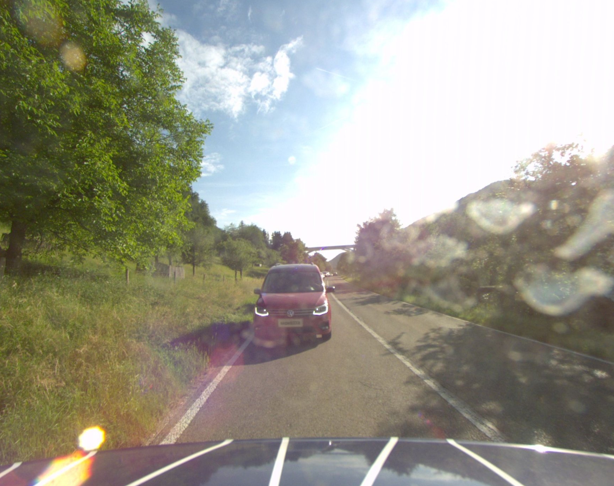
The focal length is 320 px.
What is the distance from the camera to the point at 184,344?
681 cm

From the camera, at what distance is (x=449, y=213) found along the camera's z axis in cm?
2755

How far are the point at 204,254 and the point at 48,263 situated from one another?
51.0 feet

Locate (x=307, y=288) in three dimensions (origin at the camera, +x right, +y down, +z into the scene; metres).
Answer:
(-0.02, 1.25, 8.66)

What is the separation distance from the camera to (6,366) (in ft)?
14.4

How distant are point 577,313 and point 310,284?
304 inches

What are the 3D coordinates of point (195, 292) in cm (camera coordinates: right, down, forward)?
(-487, 217, 1347)

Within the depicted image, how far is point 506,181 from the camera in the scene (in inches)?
429

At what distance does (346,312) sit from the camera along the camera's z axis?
1284 cm

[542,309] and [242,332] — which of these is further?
[542,309]

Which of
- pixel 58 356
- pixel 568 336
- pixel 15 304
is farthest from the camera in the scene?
pixel 568 336

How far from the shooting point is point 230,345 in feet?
22.7

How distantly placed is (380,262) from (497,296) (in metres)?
21.5

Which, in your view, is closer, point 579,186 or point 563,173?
point 563,173

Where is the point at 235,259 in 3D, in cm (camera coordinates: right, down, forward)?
(-853, 197, 3701)

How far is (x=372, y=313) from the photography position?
12.3 m

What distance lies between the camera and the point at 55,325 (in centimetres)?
590

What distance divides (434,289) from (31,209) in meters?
19.6

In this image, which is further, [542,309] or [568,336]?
[542,309]

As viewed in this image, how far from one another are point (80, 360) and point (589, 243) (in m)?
11.1

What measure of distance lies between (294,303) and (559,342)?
554 cm

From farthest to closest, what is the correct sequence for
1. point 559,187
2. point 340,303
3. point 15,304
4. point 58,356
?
point 340,303 > point 559,187 > point 15,304 > point 58,356

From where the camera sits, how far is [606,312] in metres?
8.97
